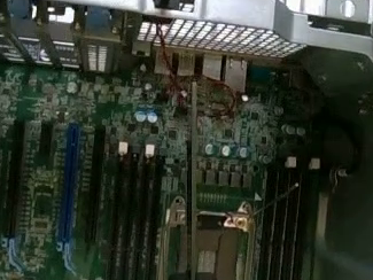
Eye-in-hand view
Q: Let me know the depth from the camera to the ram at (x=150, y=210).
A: 35.8 centimetres
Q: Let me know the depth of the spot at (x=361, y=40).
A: 25.1 centimetres
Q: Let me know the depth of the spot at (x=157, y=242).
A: 35.9 centimetres
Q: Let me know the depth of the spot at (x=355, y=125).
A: 34.6 centimetres
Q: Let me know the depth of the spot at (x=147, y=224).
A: 35.8 centimetres
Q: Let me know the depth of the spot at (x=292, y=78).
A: 38.5 centimetres
